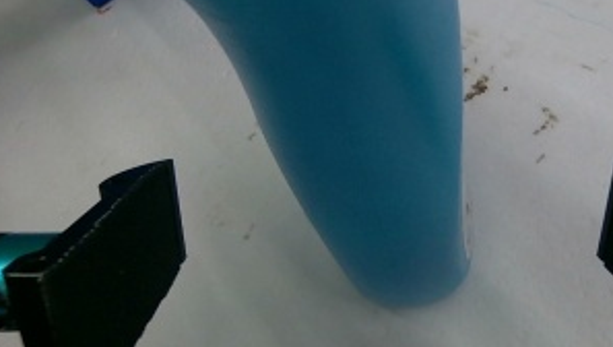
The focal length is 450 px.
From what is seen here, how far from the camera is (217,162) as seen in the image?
8.75 inches

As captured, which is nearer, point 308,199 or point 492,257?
point 308,199

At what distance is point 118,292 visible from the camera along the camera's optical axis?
0.258 ft

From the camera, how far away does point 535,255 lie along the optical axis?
6.15 inches

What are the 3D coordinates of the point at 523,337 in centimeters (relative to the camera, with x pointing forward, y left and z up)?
(14.5, -7.1, -5.4)

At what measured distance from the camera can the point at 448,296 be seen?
0.520ft

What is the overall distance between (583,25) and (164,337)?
230 mm

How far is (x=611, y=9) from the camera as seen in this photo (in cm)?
19.8

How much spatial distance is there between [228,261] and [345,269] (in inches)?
2.58

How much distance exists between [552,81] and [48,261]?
7.76 inches

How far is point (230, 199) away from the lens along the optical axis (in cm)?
20.9

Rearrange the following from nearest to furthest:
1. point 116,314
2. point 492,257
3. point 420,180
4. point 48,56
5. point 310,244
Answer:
1. point 116,314
2. point 420,180
3. point 492,257
4. point 310,244
5. point 48,56

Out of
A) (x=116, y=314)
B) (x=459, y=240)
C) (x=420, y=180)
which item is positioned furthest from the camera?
(x=459, y=240)

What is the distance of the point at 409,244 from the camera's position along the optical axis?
0.405 ft

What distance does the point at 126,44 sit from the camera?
0.296 m

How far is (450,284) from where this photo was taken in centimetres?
15.2

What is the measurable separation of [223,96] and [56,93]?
12.1 cm

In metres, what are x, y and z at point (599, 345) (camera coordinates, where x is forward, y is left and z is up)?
(0.137, -0.093, -0.055)

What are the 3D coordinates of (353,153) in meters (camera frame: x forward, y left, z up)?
(0.095, -0.010, 0.004)

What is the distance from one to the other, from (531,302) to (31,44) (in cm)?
35.6

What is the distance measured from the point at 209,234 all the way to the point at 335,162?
0.391ft

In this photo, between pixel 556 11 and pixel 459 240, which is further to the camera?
pixel 556 11
